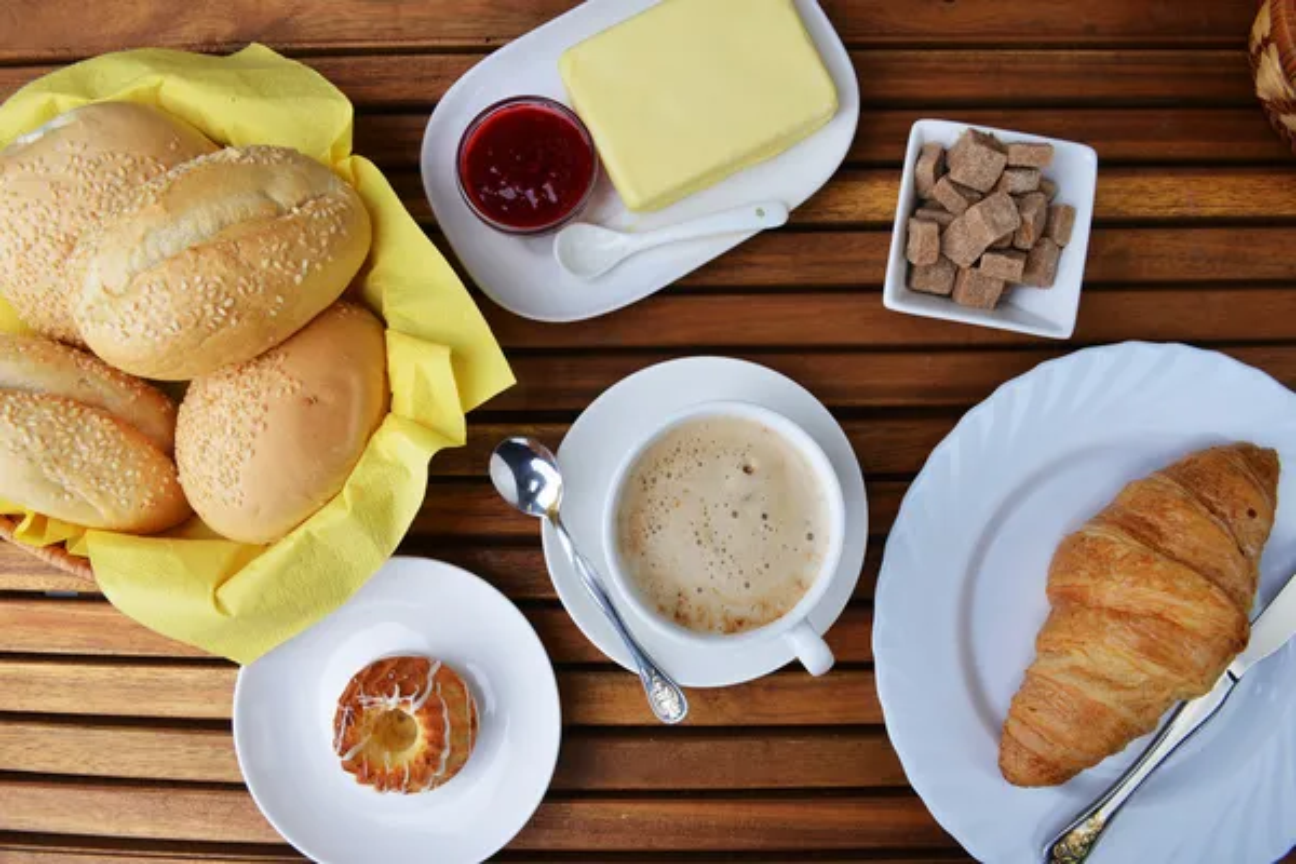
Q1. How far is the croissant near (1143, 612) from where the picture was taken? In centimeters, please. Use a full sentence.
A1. Relative to the camera, the croissant near (1143, 612) sits at a depth of 60.6 cm.

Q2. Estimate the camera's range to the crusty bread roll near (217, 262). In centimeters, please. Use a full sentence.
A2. Seen from the camera, the crusty bread roll near (217, 262) lies at a depth of 57.8 cm.

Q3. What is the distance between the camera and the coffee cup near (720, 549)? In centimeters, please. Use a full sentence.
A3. The distance between the lens and the coffee cup near (720, 549) is 61.0 cm.

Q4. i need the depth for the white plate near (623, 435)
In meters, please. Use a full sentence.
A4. In this image, the depth of the white plate near (623, 435) is roughly 0.642 m.

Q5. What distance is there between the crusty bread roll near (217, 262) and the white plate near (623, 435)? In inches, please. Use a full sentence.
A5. Measured point to point, the crusty bread roll near (217, 262) and the white plate near (623, 435) are 7.4 in apart.

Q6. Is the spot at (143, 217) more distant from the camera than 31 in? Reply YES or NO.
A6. NO.

